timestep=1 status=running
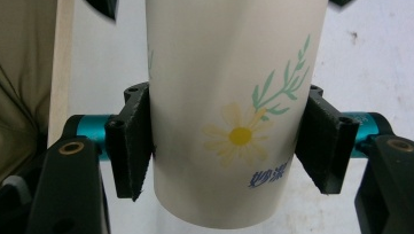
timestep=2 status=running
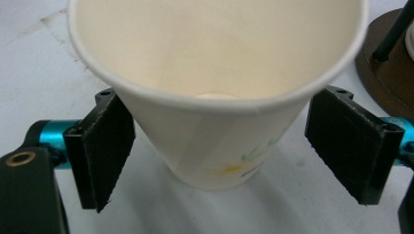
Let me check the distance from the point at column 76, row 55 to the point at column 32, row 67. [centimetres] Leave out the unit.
2.9
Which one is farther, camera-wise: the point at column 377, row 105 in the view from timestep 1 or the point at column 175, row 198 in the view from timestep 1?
point at column 377, row 105 in the view from timestep 1
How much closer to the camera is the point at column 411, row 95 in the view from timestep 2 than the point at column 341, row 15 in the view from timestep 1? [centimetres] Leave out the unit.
12.2
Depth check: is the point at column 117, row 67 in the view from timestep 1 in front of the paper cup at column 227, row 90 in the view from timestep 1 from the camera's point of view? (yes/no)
no
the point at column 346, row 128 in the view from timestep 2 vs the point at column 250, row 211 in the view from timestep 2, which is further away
point at column 250, row 211 in the view from timestep 2
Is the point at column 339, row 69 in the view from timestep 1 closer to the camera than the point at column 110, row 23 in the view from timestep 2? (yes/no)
no
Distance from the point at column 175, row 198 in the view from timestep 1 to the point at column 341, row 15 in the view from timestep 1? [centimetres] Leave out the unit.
25.9
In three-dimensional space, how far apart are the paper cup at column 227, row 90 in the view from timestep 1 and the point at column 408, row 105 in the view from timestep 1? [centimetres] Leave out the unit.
26.4
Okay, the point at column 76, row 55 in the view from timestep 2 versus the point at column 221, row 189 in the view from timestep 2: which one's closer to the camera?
point at column 221, row 189 in the view from timestep 2
